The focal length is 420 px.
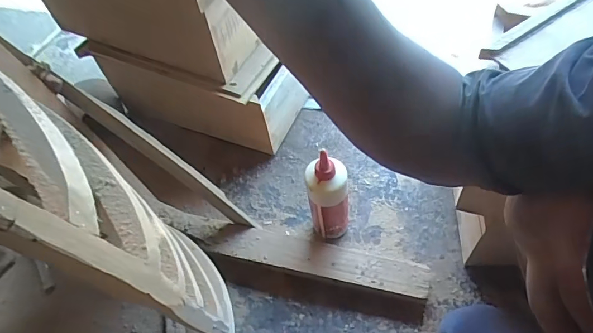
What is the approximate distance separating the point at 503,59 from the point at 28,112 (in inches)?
21.23

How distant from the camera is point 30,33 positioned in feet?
3.919

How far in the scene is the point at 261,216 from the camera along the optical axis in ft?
2.674

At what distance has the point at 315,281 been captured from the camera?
0.722 m

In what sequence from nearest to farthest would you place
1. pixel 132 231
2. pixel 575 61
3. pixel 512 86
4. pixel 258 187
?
1. pixel 575 61
2. pixel 512 86
3. pixel 132 231
4. pixel 258 187

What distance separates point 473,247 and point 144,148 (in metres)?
0.515

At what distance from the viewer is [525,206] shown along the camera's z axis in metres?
0.316

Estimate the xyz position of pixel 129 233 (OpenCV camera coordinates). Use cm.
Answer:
(-11.8, 5.0, 32.5)

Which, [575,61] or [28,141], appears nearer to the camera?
[575,61]

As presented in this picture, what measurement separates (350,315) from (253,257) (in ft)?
0.627

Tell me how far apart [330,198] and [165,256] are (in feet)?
0.992

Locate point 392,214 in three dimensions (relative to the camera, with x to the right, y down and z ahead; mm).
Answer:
(185, 93, 783)

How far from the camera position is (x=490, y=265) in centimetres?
69.8

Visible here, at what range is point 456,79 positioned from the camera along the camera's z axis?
1.028 feet

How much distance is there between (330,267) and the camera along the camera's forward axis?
0.699m

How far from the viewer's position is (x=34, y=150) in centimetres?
27.8

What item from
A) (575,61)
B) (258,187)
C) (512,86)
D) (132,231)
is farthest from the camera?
(258,187)

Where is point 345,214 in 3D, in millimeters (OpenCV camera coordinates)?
(87, 85, 726)

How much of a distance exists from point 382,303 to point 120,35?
0.657 meters

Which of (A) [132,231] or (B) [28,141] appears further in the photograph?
(A) [132,231]

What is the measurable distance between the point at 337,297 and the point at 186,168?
0.330m

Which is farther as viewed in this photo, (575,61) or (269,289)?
(269,289)

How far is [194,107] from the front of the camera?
0.849 meters
